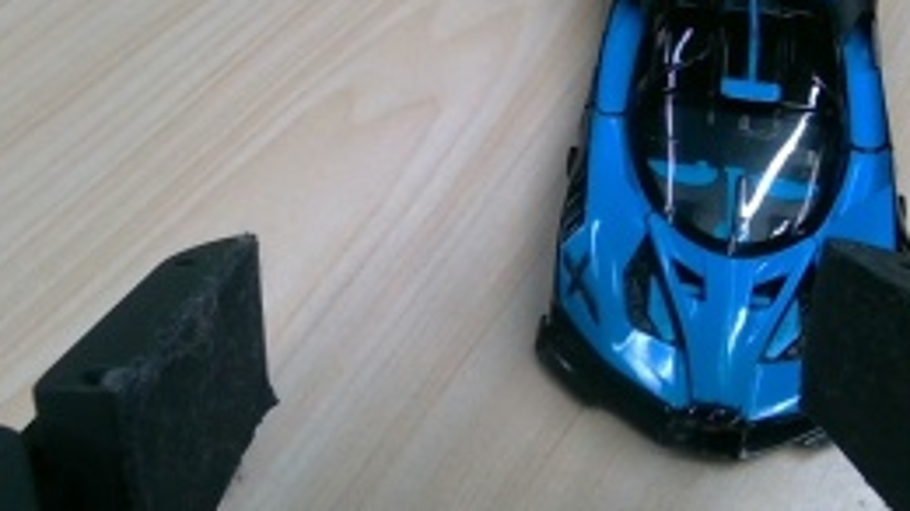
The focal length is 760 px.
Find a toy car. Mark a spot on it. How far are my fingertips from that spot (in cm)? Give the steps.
Where the fingertips would meet: pixel (533, 281), depth ≈ 11.4 cm
Toy car: pixel (729, 166), depth ≈ 15.2 cm
Forward = object depth - fingertip depth = 15.2 - 11.4 = 3.8 cm
Right of the fingertips ≈ 4.2 cm
Down from the fingertips ≈ -2.0 cm
Straight-line distance = sqrt(forward^2 + right^2 + down^2) = sqrt(3.8^2 + 4.2^2 + (-2.0)^2) = 6.0 cm
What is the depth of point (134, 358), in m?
0.07
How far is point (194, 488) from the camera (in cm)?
7.6
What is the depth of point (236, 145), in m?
0.19
